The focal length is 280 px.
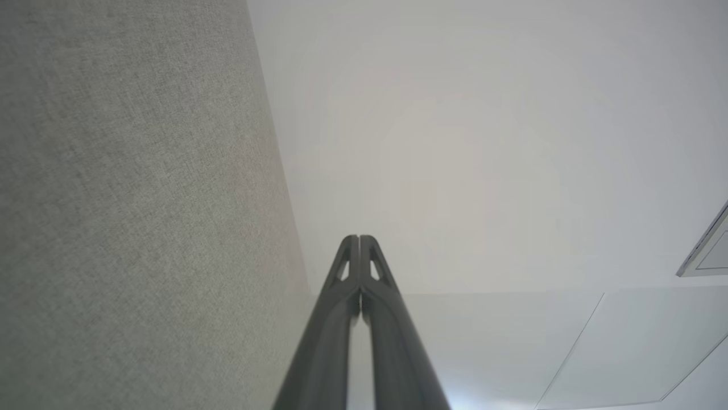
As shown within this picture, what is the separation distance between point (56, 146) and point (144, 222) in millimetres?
58

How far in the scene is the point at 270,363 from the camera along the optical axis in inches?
13.06

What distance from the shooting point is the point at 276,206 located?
1.232 feet

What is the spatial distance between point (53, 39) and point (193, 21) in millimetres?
118

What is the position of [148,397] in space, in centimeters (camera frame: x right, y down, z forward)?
(-12.8, 12.3, 15.9)

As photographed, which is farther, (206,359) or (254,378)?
(254,378)

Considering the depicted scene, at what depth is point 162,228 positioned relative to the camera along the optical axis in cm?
17.2

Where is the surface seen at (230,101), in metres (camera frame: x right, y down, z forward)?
(-0.123, -0.088, 0.262)

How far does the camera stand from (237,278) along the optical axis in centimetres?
26.0

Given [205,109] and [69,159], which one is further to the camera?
[205,109]

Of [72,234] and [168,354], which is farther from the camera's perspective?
[168,354]

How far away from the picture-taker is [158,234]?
0.555ft

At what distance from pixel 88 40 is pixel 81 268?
109 mm

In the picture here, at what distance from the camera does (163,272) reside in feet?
0.56

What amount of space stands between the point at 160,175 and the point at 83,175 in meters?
0.05

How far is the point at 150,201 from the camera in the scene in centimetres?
16.3

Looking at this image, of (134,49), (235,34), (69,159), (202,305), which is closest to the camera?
(69,159)

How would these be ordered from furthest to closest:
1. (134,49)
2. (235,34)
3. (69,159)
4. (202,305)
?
(235,34) > (202,305) > (134,49) > (69,159)

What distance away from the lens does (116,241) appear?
0.14 meters

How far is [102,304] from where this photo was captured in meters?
0.13

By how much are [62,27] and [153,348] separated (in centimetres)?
17.5

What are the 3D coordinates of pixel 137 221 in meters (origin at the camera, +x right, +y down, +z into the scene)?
(-0.126, 0.015, 0.155)

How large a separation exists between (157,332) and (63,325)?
0.06 meters
